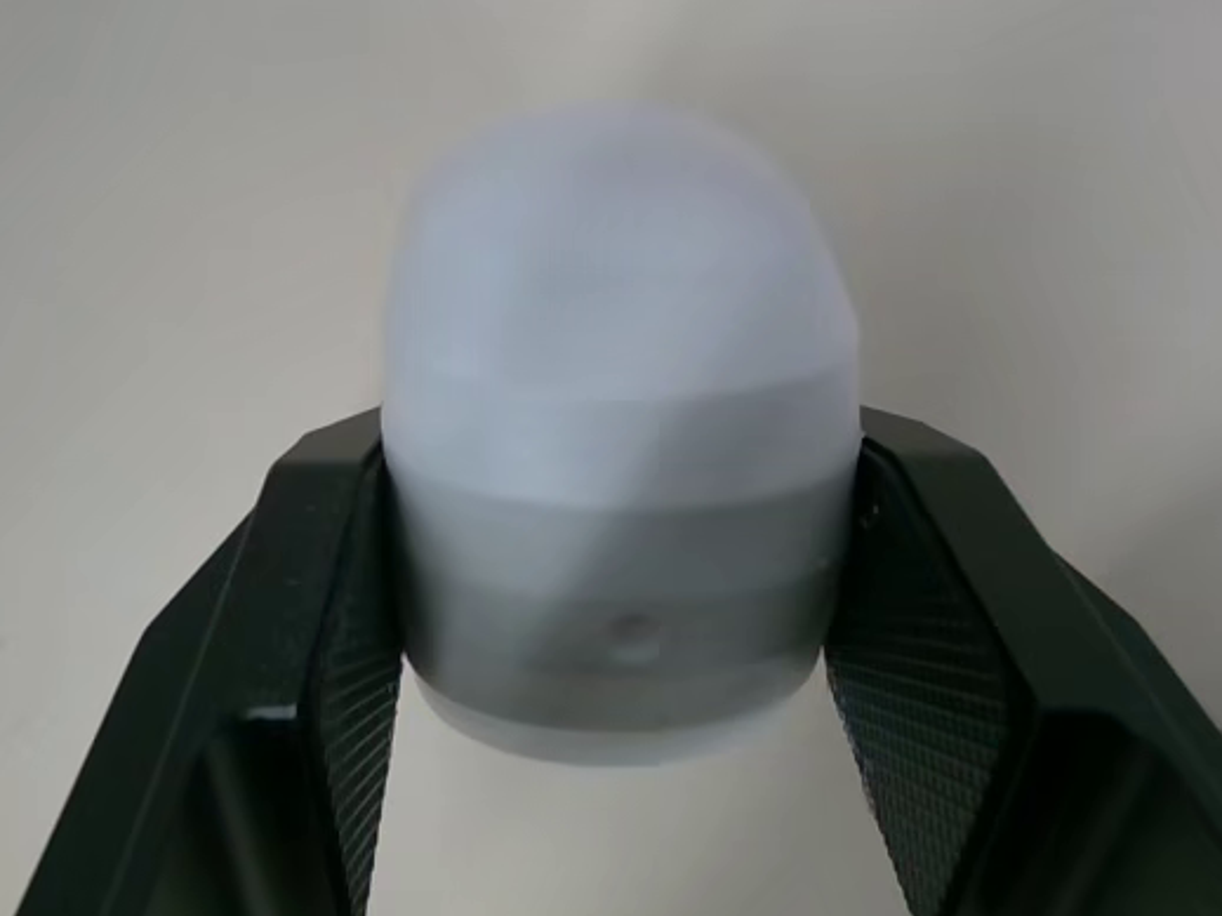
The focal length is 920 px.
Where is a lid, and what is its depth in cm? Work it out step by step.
Pixel: (613, 337)
Edge pixels: (382, 435), (860, 435)
Apparent size = 860 - 382 = 478 px
Physical size ≈ 3.9 cm
Distance from the camera = focal length * physical size / apparent size = 920 * 3.9 / 478 = 7.5 cm
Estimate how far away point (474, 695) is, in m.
0.08
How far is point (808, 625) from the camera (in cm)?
7.7
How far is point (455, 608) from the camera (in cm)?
7.4
